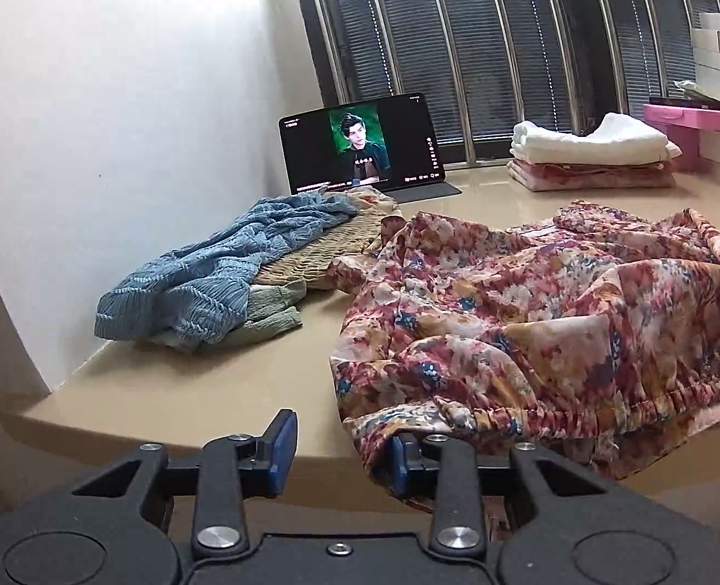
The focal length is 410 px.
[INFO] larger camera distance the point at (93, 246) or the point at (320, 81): the point at (320, 81)
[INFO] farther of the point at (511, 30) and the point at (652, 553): the point at (511, 30)
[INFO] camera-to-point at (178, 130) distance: 0.488 m
